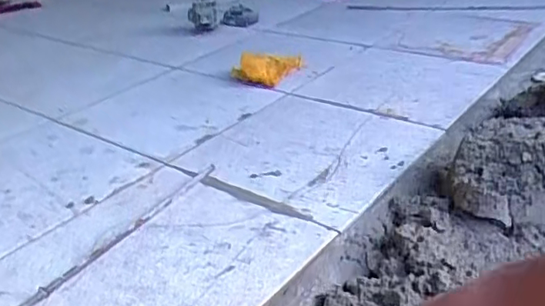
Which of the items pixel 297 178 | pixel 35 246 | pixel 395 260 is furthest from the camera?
pixel 297 178

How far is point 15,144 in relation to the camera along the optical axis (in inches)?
46.77

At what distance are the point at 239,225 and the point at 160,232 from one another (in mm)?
126

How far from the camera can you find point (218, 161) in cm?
104.8

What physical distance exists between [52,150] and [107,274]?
46.0cm

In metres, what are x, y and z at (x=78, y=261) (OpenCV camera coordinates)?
(-0.291, 0.163, 0.817)

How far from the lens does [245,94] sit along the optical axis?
1.31 metres

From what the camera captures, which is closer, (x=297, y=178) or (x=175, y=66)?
(x=297, y=178)

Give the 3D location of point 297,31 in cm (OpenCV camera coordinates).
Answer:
(7.8, -38.0, 170.3)

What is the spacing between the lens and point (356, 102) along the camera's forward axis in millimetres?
1292

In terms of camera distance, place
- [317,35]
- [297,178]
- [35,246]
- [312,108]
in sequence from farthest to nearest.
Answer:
[317,35]
[312,108]
[297,178]
[35,246]

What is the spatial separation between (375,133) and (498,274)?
786 mm

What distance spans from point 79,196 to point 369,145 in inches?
21.74

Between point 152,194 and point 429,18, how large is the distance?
1.27m

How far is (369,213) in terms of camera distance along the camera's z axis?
89.3 centimetres

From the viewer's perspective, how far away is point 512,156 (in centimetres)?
87.6

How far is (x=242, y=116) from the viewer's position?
124.0cm

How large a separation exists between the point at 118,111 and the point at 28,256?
20.37 inches

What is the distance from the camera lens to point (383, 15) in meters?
1.97

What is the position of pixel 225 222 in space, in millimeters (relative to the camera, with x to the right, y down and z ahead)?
(-76, 113, 883)

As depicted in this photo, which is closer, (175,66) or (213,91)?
(213,91)

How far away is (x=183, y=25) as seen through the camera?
1.85 meters

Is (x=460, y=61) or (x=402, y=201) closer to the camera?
(x=402, y=201)
